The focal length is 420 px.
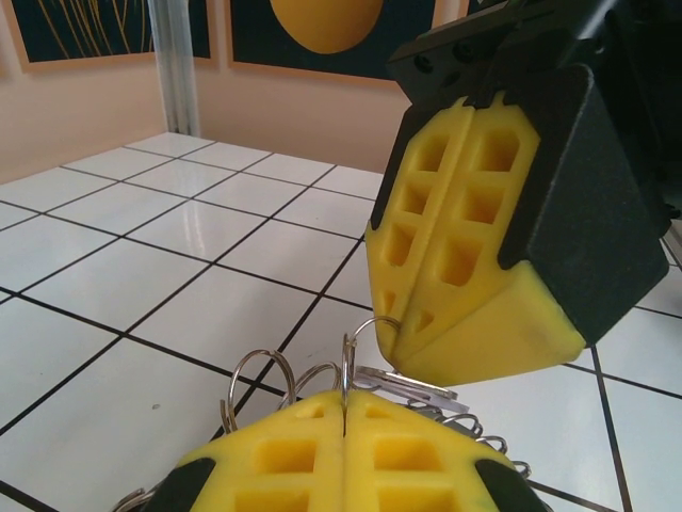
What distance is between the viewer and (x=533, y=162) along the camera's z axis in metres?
0.08

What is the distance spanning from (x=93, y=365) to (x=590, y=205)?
273 millimetres

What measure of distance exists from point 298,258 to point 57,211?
10.11 inches

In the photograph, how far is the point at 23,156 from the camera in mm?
517

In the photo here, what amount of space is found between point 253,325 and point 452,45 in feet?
0.75

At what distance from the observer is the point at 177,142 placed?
0.64 m

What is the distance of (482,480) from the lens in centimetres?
5.9

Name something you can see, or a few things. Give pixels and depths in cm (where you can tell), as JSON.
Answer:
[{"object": "thin wire ring", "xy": [350, 363]}, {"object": "flat silvery key", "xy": [421, 386], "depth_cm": 10.2}]

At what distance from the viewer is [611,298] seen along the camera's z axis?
92mm

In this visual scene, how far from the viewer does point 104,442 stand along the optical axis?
0.694 ft

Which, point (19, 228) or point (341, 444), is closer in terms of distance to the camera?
point (341, 444)

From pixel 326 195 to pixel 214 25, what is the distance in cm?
37.7

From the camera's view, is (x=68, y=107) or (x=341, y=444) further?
(x=68, y=107)

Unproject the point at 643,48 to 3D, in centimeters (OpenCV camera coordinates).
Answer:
(6.3, -4.3, 8.6)

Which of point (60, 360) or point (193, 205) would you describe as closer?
point (60, 360)

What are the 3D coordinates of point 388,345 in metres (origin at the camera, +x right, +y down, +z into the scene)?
(0.012, 0.020, 0.098)

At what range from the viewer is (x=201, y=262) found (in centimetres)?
35.9

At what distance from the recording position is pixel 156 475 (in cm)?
19.9
